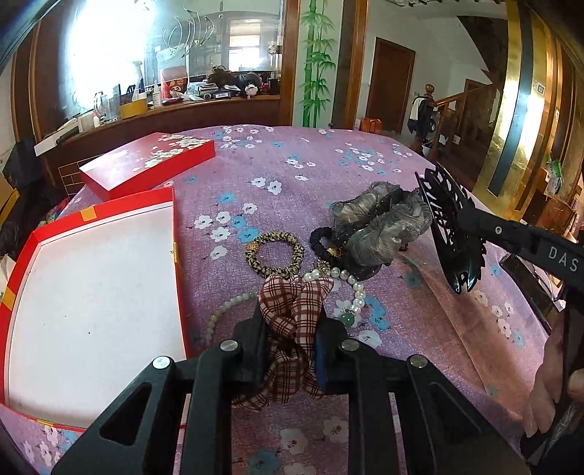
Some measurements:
is the grey gauze scrunchie located at column 380, row 230 closer than 7.7 centimetres to the camera
(yes/no) Answer: No
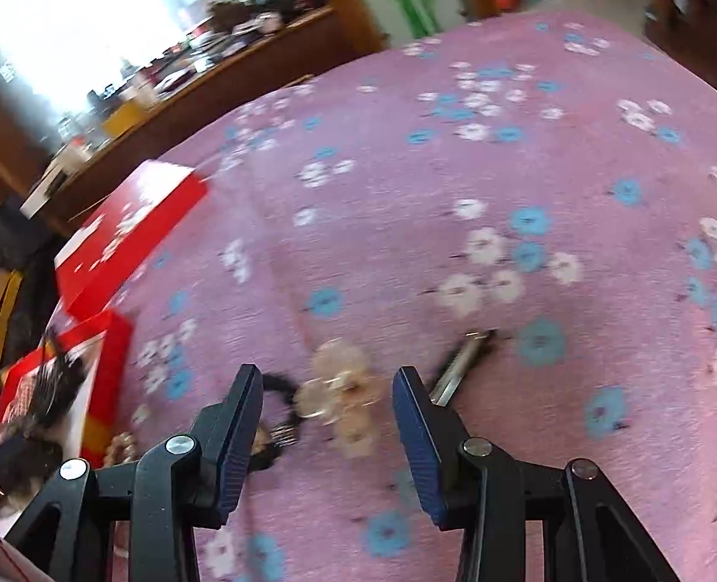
is the pale flower-shaped hair clip located at column 342, row 394 closer than 8 centimetres to the camera
(yes/no) Answer: No
